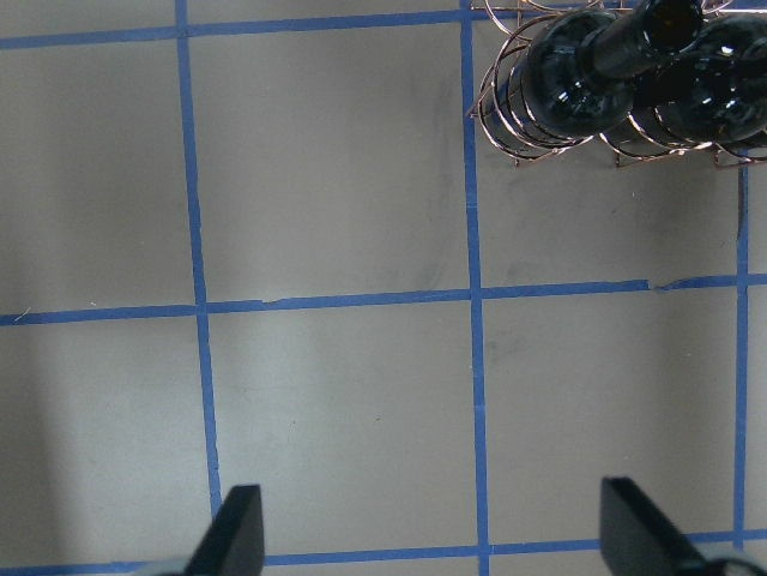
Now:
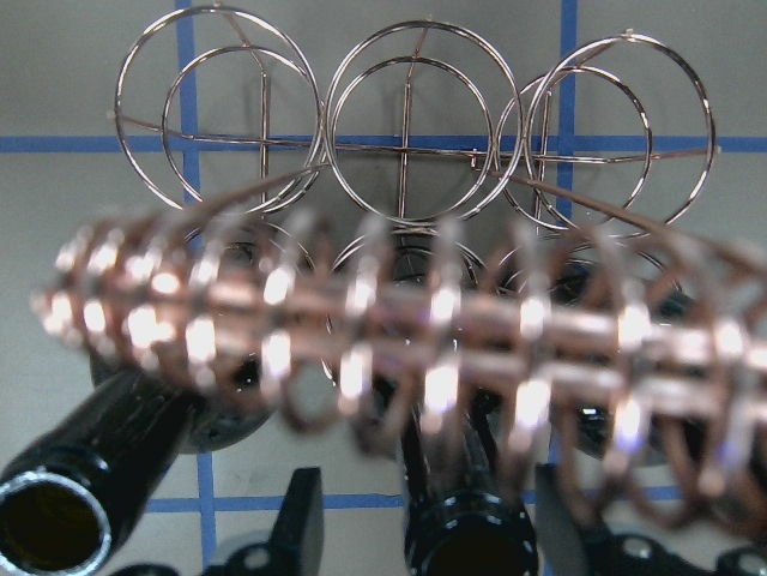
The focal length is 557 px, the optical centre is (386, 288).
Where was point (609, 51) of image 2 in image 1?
out of view
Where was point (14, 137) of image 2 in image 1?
[338, 17]
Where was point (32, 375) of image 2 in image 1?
[347, 197]
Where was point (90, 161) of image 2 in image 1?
[392, 32]
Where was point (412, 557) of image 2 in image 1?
moved
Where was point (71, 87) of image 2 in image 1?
out of view
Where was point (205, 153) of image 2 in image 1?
[476, 21]
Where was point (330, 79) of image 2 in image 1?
out of view
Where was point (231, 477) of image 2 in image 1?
[494, 271]
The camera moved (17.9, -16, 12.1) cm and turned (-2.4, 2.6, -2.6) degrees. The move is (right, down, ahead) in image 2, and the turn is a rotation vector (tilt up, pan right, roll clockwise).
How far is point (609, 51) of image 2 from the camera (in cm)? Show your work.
Match in image 1: out of view, so can't triangulate
Depth by eye ≈ 35.0 cm
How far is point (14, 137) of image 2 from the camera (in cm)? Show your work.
Match in image 1: (338, 17)
Lens distortion: small
Without the rotation = (338, 17) rotated by (2.4, -2.6, 2.6) degrees = (324, -16)
Disparity in x = 324 - 14 = 310 px
Pixels from centre = 324 - 386 = -62 px
Depth = (focal length · move right - pixels from centre · move ahead) / disparity = (557 · 17.9 - (-62) · 12.1) / 310 = (9970.3 - (-750.2)) / 310 = 10720.5 / 310 = 34.6 cm
